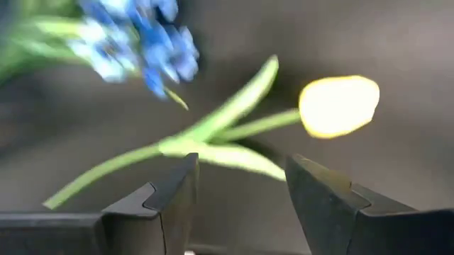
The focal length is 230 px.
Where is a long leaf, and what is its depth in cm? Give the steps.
Pixel: (242, 103)
Edge pixels: (194, 140), (277, 70)
Size in pixels = sqrt((277 - 194)^2 + (140 - 70)^2) = 109 px
True size ≈ 8.8 cm
Depth = focal length * true size / size in pixels = 230 * 8.8 / 109 = 18.6 cm
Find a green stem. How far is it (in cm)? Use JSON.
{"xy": [279, 120], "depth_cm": 18.5}
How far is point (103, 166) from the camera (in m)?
0.24
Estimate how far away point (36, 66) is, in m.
0.21
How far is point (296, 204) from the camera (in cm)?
9.5
